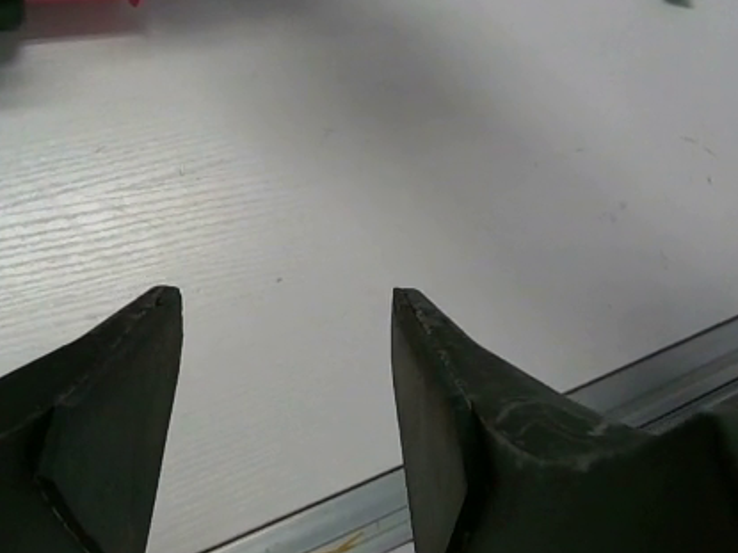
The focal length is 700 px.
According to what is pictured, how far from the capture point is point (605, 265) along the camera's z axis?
20.40 inches

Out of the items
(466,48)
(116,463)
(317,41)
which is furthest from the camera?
(466,48)

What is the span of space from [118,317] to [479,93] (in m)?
0.43

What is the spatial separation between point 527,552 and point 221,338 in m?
0.34

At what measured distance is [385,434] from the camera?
1.383 ft

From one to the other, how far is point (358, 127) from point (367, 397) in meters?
0.17

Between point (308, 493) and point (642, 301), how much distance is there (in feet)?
0.94

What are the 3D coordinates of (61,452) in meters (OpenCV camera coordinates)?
(-0.035, 0.020, 0.079)

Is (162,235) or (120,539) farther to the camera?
(162,235)

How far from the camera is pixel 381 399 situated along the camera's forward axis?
16.73 inches

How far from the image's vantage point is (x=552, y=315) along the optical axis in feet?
1.61

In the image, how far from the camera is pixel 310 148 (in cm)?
43.8

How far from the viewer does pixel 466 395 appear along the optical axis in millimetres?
90

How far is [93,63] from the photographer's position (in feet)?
1.28

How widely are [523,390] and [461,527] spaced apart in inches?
0.82

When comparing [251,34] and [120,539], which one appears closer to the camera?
[120,539]

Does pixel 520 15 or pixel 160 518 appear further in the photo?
pixel 520 15

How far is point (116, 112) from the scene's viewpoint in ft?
1.28

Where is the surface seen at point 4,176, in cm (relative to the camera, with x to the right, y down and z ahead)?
(-19.6, -5.3, 35.7)

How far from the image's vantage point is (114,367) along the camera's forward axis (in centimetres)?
9.9

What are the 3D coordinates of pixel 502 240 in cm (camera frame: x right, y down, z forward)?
(9.0, -2.5, 48.5)

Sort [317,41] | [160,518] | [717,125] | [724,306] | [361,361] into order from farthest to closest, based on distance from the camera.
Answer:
[717,125], [724,306], [317,41], [361,361], [160,518]
